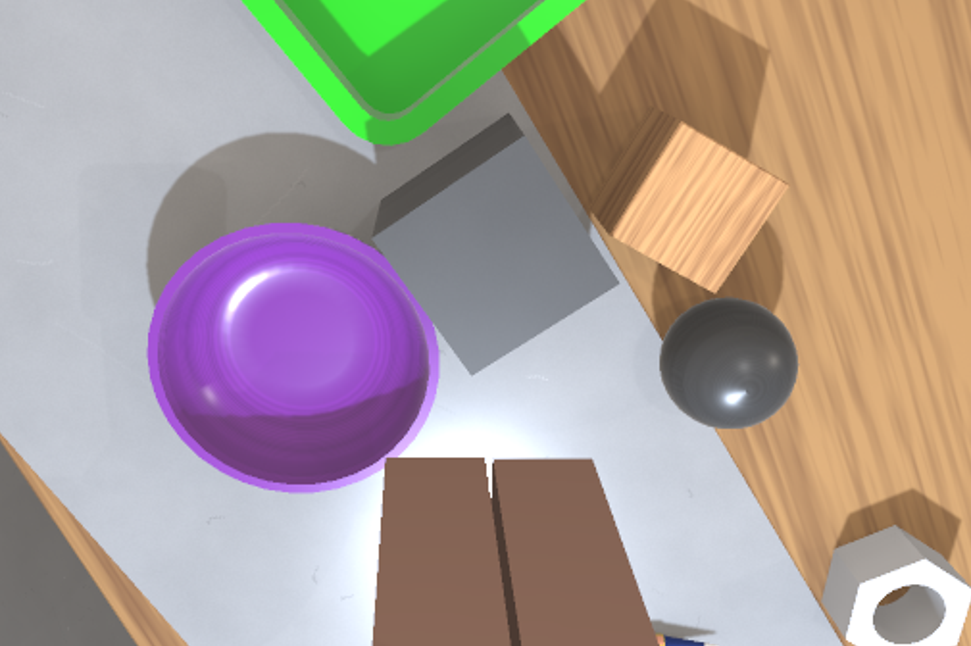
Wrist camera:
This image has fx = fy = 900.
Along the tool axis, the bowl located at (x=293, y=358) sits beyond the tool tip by 15.8 cm.
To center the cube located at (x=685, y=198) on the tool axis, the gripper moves 6.2 cm right and 1.3 cm up.
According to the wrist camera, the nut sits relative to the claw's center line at 14.3 cm down.
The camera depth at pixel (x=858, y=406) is 30.0 cm.
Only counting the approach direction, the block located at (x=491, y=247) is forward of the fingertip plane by 11.6 cm.
